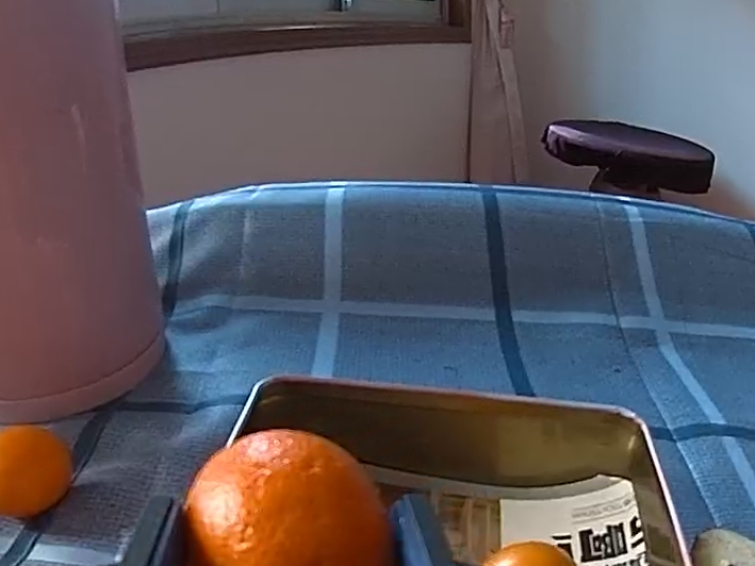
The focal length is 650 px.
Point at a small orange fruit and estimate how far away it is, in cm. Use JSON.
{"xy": [291, 545], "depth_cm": 10.2}
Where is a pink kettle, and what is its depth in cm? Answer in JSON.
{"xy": [25, 290], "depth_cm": 28.4}
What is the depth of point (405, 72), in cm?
188.9
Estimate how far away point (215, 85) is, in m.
1.304
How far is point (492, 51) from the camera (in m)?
2.134
